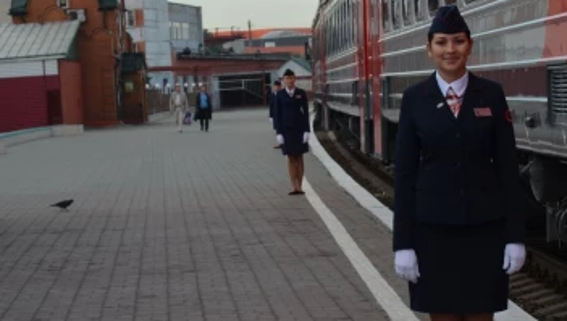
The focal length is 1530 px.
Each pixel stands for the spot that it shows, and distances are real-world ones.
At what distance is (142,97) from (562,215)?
59.6m

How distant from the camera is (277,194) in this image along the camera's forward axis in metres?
21.2

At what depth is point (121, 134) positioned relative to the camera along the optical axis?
5361 cm

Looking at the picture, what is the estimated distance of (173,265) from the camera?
13.2 meters

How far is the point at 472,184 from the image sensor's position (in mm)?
5840

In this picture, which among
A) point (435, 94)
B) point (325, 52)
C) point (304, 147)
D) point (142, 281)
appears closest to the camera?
point (435, 94)

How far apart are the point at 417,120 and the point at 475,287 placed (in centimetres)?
68

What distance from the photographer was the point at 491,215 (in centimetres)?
586

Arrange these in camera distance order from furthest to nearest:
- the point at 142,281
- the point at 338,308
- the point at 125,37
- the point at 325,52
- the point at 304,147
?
the point at 125,37, the point at 325,52, the point at 304,147, the point at 142,281, the point at 338,308

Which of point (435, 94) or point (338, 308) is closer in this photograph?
point (435, 94)

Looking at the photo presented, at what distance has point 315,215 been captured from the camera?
696 inches

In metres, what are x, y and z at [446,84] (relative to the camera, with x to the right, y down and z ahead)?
(0.63, -0.29, 5.90)

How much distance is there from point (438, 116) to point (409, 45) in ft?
38.0

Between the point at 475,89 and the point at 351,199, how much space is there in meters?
14.0

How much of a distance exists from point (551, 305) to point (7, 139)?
114 ft

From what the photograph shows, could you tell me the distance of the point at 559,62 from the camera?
9.48 m

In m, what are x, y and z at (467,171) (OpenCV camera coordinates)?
(0.70, 0.04, 5.84)

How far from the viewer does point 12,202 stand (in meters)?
21.9

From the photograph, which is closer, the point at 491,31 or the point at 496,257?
the point at 496,257

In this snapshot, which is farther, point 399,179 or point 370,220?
point 370,220

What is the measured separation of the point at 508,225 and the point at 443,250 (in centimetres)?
27

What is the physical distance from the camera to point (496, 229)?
5907 mm

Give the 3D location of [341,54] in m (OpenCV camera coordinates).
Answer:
(1.16, -2.13, 30.58)
